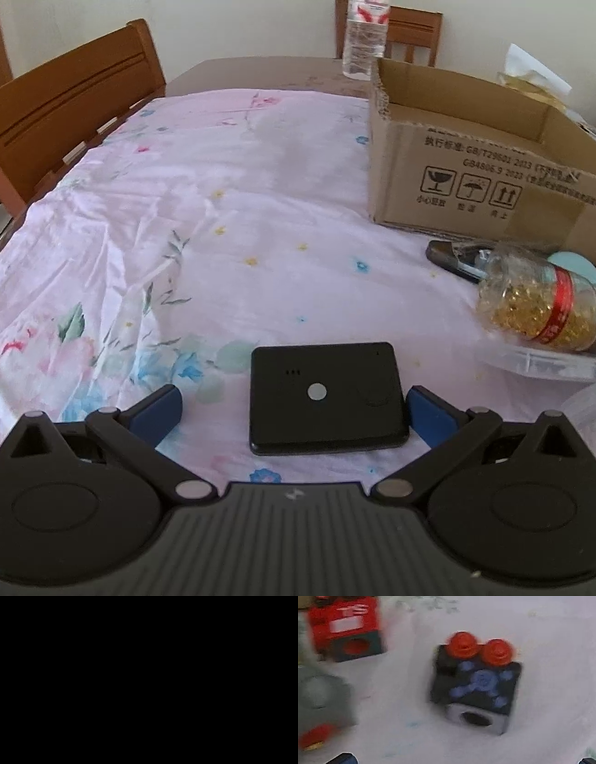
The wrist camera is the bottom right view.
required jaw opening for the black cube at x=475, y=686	4.9 cm
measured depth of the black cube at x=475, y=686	18.0 cm
